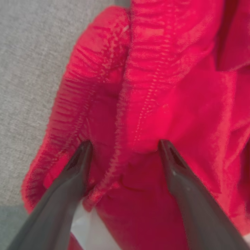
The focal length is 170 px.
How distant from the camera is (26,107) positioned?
9.2cm

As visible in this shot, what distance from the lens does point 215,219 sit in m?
0.06

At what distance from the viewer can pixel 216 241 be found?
0.167ft

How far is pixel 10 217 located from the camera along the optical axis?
96 mm
